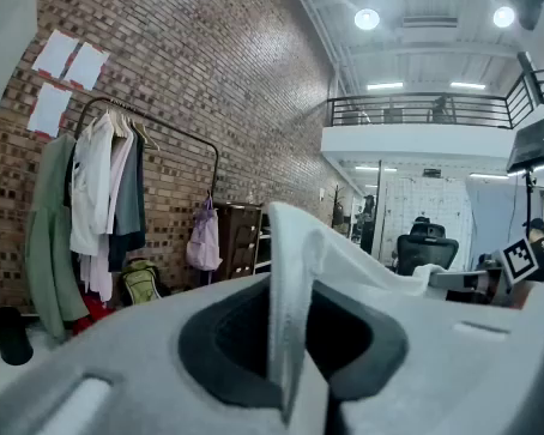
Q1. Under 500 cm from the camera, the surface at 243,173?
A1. yes

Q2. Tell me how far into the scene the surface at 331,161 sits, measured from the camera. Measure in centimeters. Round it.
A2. Roughly 450 cm from the viewpoint.

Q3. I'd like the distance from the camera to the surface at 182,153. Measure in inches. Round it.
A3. Around 56 in.

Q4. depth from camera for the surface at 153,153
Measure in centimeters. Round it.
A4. The surface at 153,153 sits about 123 cm away.

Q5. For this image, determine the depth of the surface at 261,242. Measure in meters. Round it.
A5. Looks like 1.88 m.

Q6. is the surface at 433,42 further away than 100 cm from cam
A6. yes

